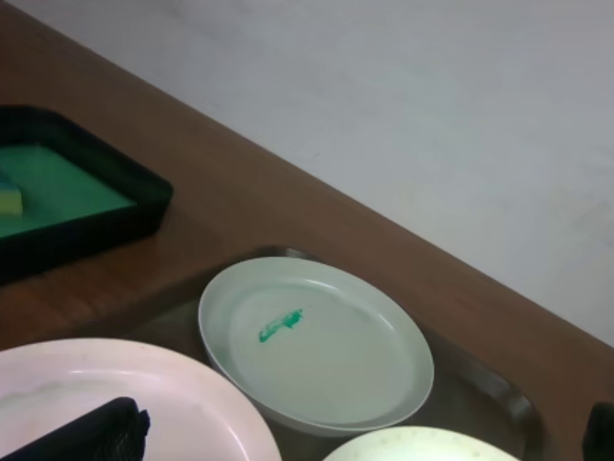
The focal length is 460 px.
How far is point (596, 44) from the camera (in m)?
0.52
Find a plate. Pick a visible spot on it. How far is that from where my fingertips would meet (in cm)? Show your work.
Where the fingertips would meet: at (360, 425), depth ≈ 9.5 cm
Plate: at (316, 343), depth ≈ 38.2 cm
Forward = object depth - fingertip depth = 38.2 - 9.5 = 28.7 cm
Right of the fingertips ≈ -3.7 cm
Down from the fingertips ≈ 3.8 cm
Straight-line distance = √(forward² + right² + down²) = √(28.7² + (-3.7)² + 3.8²) = 29.2 cm
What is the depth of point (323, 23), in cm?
63.1
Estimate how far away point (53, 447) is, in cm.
7.0
